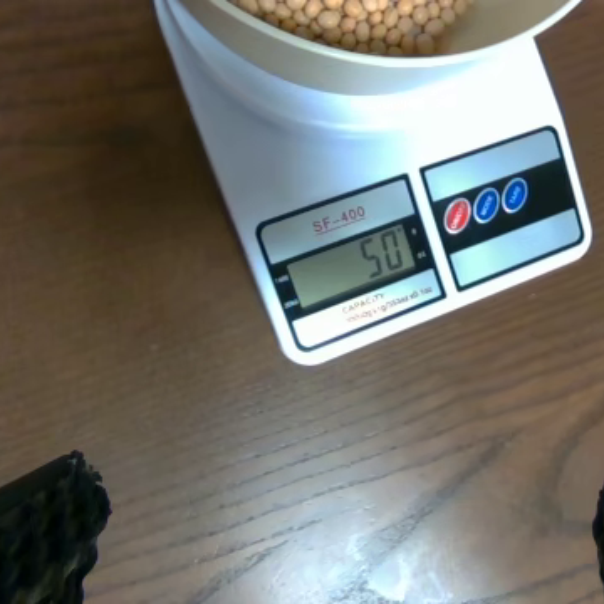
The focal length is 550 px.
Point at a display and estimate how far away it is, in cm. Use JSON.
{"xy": [363, 260], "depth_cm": 22.5}
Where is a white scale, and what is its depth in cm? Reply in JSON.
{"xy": [405, 200], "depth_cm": 22.8}
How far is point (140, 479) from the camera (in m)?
0.223
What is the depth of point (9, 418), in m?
0.214
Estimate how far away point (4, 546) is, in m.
0.074
